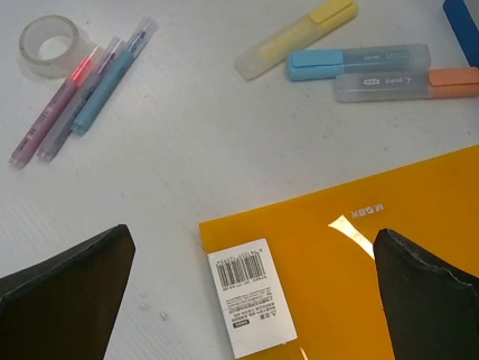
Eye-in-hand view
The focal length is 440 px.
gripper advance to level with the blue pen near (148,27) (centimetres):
27.1
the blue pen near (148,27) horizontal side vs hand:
left
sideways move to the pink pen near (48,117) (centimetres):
left by 17.0
